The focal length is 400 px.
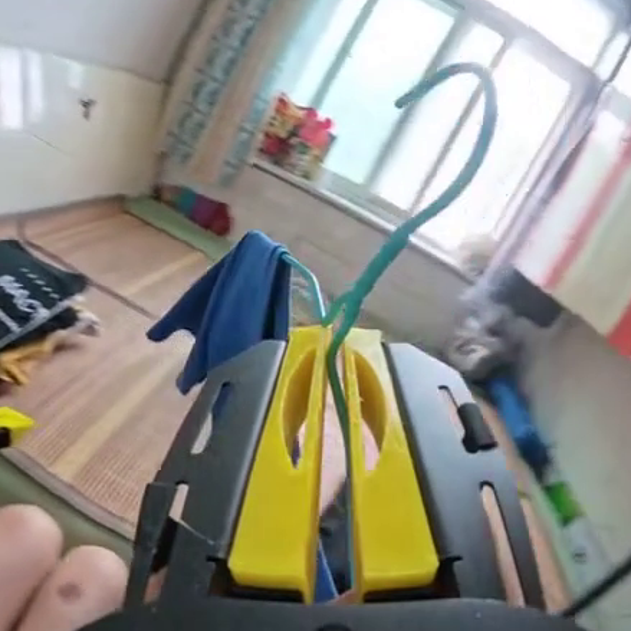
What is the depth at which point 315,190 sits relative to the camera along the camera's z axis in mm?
2233

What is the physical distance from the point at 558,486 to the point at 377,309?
4.584ft

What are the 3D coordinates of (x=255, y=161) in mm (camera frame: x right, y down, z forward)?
(-357, -891, 2235)

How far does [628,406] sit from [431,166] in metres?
1.747

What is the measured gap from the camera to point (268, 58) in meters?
1.991

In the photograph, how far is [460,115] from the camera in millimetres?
2191

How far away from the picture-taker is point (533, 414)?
196.5 cm

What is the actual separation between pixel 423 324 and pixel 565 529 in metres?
1.386

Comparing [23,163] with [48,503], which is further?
[23,163]

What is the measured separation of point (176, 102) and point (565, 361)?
8.610 feet

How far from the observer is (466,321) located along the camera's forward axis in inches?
88.41

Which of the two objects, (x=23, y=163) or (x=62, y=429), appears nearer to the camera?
(x=62, y=429)

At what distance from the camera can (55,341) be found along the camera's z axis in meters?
0.971

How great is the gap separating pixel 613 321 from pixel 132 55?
232.3cm

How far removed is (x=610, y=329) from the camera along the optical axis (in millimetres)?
1042

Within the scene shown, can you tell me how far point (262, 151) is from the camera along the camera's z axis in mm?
2283

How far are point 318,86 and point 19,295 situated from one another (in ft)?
6.707

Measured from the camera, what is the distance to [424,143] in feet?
7.515

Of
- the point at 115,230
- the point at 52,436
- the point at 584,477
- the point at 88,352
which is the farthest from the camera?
the point at 115,230

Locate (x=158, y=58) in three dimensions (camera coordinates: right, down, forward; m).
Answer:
(-0.862, -1.382, 1.841)

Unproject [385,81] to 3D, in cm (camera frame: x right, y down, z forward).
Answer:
(40.4, -143.2, 219.7)

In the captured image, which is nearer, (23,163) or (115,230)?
(23,163)

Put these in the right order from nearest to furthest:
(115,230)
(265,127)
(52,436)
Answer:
(52,436) → (115,230) → (265,127)
